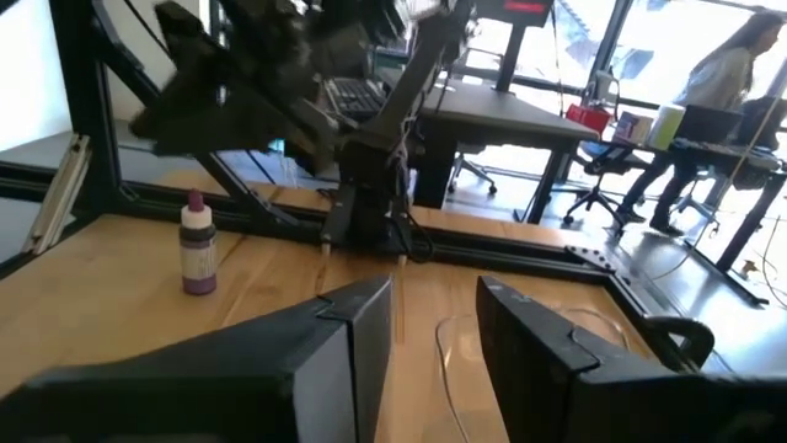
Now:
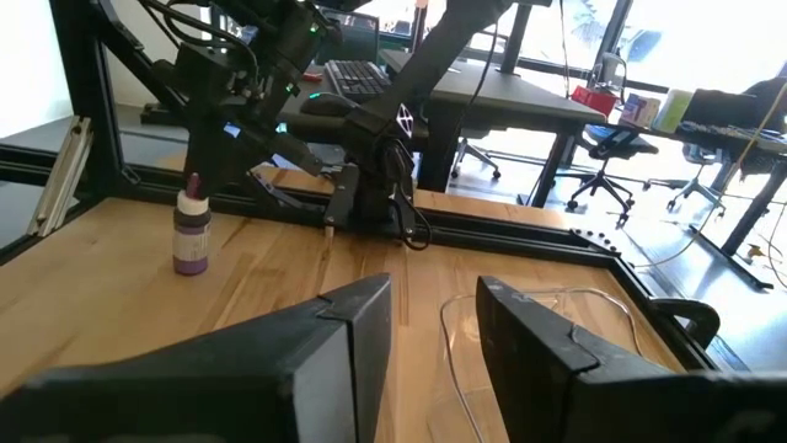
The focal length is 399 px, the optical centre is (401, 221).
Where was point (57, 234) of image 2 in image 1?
[52, 251]
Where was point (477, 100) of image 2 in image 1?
[473, 118]
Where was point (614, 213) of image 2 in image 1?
[609, 228]
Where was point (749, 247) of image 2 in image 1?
[744, 263]
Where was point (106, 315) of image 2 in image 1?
[100, 334]
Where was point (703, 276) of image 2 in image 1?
[699, 292]
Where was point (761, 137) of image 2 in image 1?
[752, 154]
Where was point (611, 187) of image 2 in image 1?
[606, 202]
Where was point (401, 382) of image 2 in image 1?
[397, 402]
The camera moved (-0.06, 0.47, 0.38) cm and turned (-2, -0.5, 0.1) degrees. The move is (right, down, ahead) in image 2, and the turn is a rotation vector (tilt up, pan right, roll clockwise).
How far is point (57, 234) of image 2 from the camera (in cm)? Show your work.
In image 1: (52, 251)
Lens distortion: small
With the camera's turn undone = (52, 251) rotated by (2, 0.5, -0.1) degrees = (59, 237)
Parallax in y = 237 - 234 = 3 px, too small to triangulate
Depth ≈ 45.2 cm
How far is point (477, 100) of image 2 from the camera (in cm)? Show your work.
In image 1: (473, 118)
Lens distortion: small
With the camera's turn undone = (473, 118) rotated by (2, 0.5, -0.1) degrees = (477, 103)
Parallax in y = 103 - 100 = 3 px, too small to triangulate
Depth ≈ 84.6 cm
